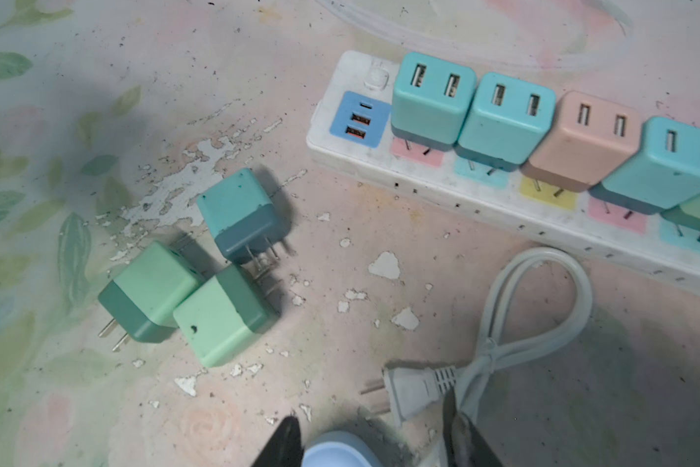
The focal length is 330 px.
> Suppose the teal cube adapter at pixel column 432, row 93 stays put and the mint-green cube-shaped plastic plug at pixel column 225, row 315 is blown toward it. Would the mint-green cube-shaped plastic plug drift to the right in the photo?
yes
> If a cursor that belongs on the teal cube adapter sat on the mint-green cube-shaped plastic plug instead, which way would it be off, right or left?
left
